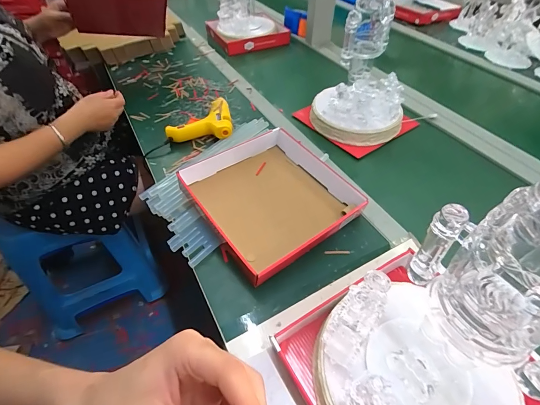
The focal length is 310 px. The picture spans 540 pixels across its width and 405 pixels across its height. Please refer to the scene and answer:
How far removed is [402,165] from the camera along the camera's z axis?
2.275 ft

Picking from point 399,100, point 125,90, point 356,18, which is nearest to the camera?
point 356,18

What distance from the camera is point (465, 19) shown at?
1.19 meters

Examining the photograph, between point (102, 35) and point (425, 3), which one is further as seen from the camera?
point (425, 3)

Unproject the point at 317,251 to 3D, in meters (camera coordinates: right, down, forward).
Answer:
(0.076, 0.079, 0.497)

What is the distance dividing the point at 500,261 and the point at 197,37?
4.272ft

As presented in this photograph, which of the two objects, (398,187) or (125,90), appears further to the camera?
(125,90)

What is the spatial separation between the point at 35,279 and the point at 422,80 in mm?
2074

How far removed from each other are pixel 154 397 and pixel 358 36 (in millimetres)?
654

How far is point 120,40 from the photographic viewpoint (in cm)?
93.8

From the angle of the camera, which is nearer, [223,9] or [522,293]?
[522,293]

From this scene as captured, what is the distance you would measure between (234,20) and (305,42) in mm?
251

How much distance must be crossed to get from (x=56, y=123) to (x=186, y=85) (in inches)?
13.71

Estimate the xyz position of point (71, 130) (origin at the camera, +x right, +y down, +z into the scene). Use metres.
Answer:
(-0.443, -0.161, 0.690)

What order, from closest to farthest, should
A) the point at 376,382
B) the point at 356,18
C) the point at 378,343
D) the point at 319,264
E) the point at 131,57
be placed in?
the point at 376,382, the point at 378,343, the point at 319,264, the point at 356,18, the point at 131,57

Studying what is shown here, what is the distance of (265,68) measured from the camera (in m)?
1.15

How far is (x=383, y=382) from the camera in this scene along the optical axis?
267 mm

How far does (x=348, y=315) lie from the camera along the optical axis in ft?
0.96

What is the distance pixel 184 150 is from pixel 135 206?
0.31 m

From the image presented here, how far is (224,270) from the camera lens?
478 mm

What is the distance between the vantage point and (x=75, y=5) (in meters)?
0.77

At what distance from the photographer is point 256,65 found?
1.13 metres

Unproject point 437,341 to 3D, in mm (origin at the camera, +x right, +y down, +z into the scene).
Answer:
(154, 128, 286)
